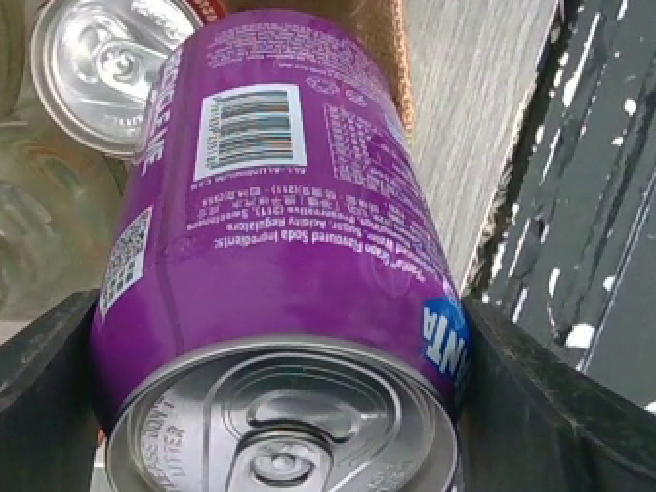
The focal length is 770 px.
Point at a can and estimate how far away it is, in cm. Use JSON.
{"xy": [280, 334], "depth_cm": 10.4}
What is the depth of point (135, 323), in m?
0.11
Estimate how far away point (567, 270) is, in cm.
36.7
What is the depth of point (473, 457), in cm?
12.2
